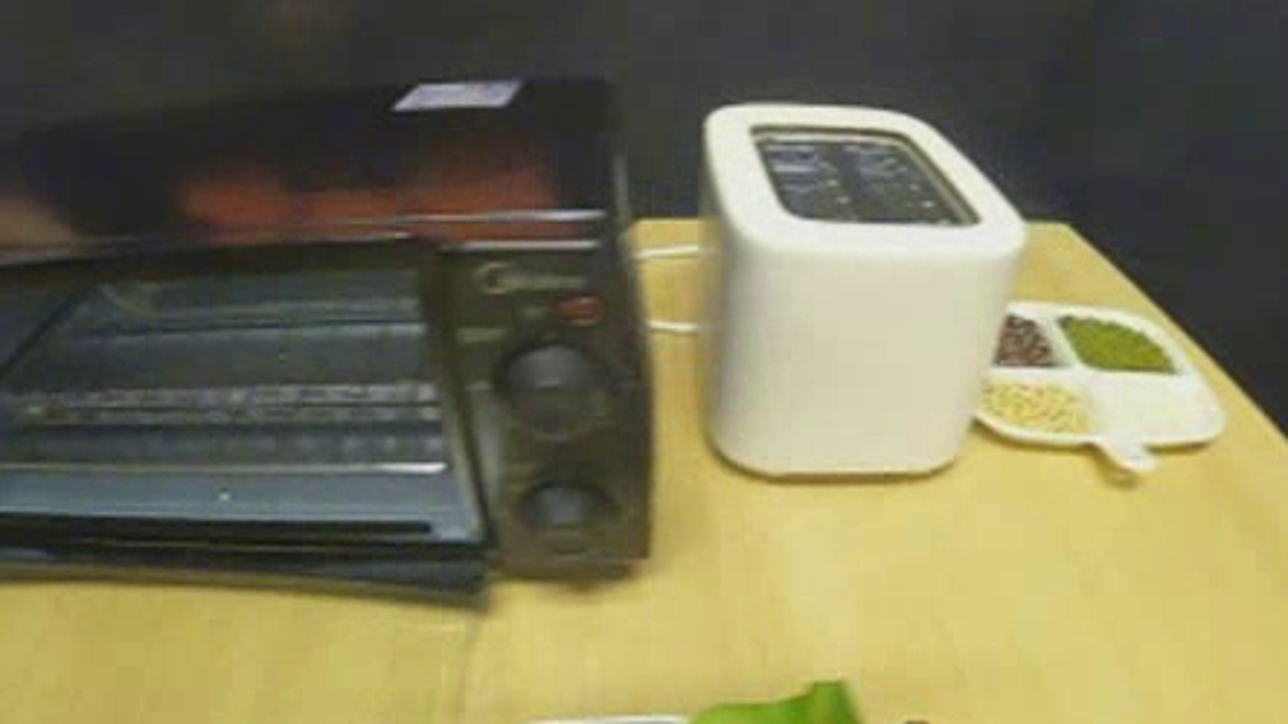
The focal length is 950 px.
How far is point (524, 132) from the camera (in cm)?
36.1
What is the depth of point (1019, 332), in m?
0.521
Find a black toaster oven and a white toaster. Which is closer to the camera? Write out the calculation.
Black toaster oven: at (79, 420), depth ≈ 40.4 cm
White toaster: at (867, 236), depth ≈ 35.4 cm
Comparison: 35.4 < 40.4
Answer: white toaster
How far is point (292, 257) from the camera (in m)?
0.279
